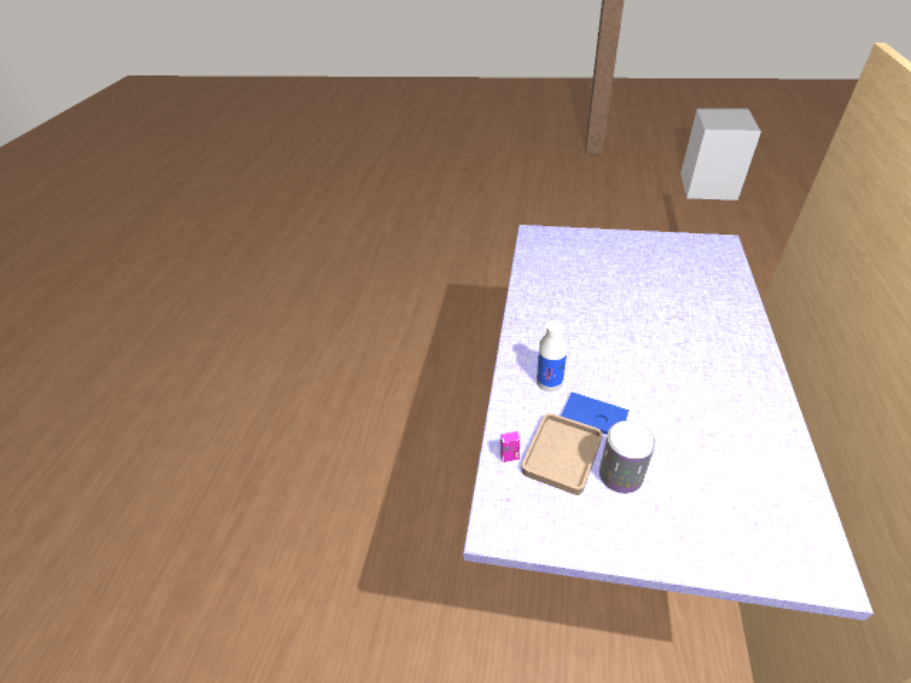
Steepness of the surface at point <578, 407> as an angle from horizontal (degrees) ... 0 deg
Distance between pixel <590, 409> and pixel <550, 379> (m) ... 0.09 m
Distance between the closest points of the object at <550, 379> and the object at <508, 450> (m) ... 0.16 m
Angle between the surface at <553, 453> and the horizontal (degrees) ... 0 deg
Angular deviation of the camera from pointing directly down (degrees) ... 46 deg
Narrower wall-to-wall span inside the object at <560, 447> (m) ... 0.10 m
